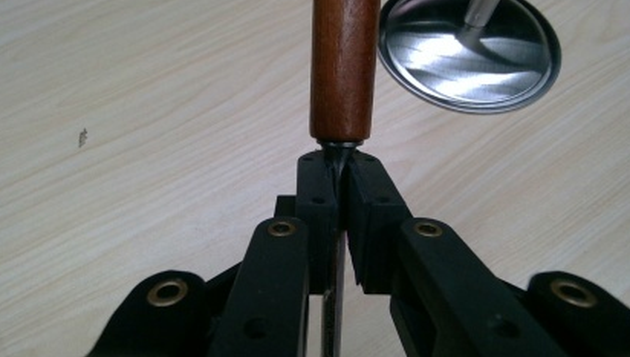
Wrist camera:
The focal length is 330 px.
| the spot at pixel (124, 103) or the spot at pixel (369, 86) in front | The spot at pixel (369, 86). |
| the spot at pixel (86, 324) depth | 7.4 in. |
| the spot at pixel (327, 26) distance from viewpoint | 3.6 in. |
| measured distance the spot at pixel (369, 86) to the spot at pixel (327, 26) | 0.8 in. |
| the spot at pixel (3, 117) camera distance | 9.8 in. |
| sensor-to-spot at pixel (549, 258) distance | 7.9 in. |
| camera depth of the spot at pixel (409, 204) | 8.5 in. |
